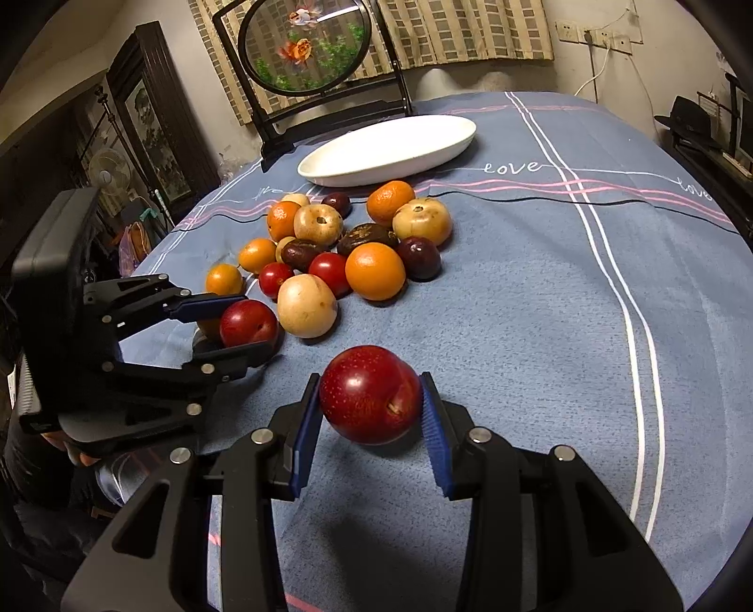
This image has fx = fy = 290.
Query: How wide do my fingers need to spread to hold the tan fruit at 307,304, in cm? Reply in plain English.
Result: In reality, the tan fruit at 307,304 is 3.9 cm wide.
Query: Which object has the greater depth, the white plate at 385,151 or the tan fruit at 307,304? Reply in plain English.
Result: Of the white plate at 385,151 and the tan fruit at 307,304, the one sitting further away is the white plate.
